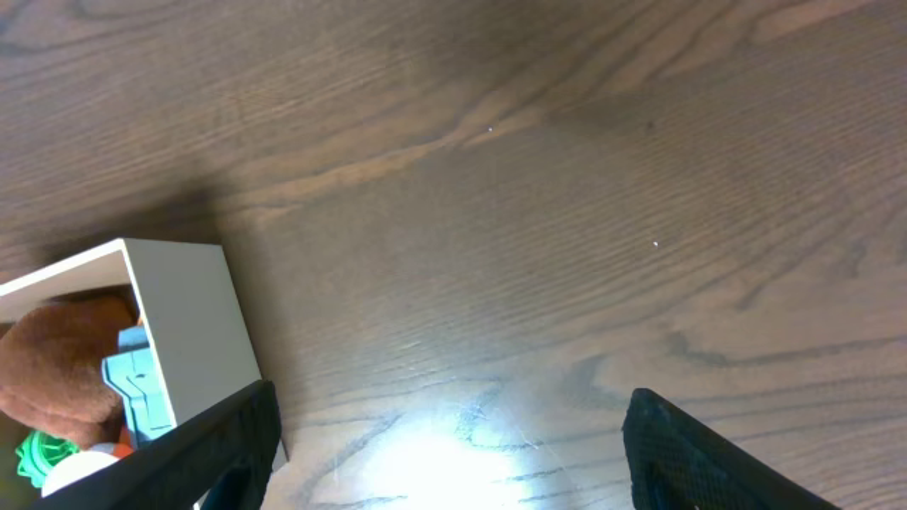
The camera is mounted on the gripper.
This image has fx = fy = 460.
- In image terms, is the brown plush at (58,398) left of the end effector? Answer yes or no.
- yes
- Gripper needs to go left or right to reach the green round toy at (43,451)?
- Going by the photo, left.
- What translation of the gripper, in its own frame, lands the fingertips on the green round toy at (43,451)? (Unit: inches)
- The gripper should go 11.8 inches to the left, 7.9 inches down and 6.7 inches forward.
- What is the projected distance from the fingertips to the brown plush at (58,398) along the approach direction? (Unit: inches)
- Close to 6.4 inches.
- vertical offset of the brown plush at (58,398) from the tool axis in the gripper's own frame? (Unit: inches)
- For the arm to point straight at the brown plush at (58,398), its up/down shift in the tool frame is 5.7 inches down.
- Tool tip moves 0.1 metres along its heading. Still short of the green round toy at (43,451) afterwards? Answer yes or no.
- yes
